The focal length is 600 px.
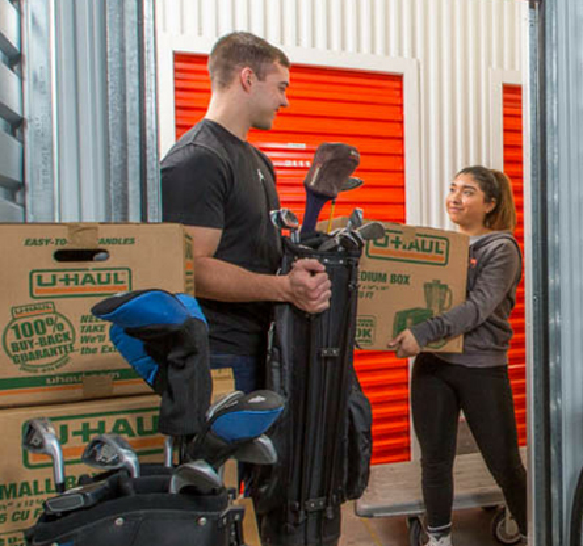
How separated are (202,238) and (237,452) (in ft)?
2.73

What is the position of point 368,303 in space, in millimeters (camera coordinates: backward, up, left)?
(-2312, -119, -300)

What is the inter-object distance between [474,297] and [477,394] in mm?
428

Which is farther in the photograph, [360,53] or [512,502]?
[360,53]

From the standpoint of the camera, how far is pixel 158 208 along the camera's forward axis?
1.73 m

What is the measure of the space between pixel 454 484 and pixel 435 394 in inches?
28.3

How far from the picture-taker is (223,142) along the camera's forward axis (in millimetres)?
1956

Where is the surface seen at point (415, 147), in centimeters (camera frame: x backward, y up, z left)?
(-376, 80, -79)

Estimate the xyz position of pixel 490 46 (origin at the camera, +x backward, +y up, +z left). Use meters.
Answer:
(-3.86, 1.50, -1.32)

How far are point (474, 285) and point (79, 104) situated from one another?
5.50 ft

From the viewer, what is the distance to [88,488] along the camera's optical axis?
1.01 metres

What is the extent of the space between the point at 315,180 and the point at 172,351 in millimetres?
1010

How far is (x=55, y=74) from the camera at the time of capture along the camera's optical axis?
1.61 metres

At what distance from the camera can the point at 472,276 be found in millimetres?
2511

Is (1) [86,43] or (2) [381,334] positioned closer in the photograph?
(1) [86,43]

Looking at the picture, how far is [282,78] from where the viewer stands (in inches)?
83.8

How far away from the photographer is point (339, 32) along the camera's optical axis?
11.8 feet

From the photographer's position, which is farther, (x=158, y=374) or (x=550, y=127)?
(x=550, y=127)

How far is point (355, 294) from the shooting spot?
1969 mm

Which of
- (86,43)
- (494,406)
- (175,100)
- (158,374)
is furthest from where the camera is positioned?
(175,100)

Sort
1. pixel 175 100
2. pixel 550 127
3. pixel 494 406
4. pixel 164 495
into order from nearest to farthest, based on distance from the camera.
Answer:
pixel 164 495, pixel 550 127, pixel 494 406, pixel 175 100

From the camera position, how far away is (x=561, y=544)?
220 centimetres

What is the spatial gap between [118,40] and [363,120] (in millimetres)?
2273
